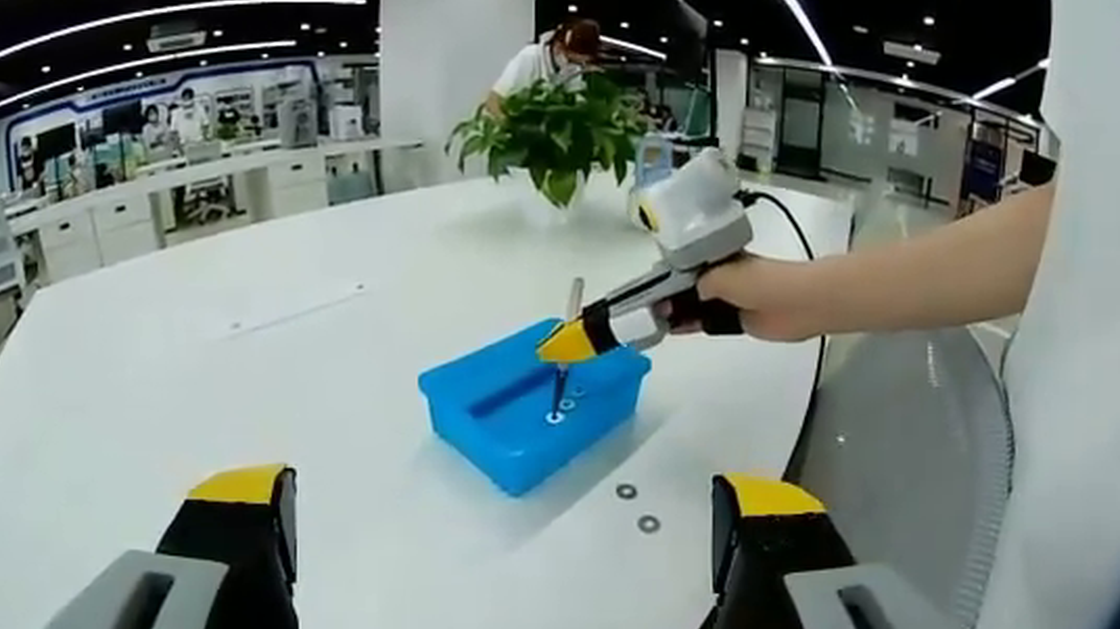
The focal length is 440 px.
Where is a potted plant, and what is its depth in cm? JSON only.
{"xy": [556, 132], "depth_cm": 77.5}
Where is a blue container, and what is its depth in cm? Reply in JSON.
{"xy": [492, 398], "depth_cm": 39.4}
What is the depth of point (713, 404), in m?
0.381
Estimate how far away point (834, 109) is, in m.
4.435
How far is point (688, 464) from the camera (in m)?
0.311
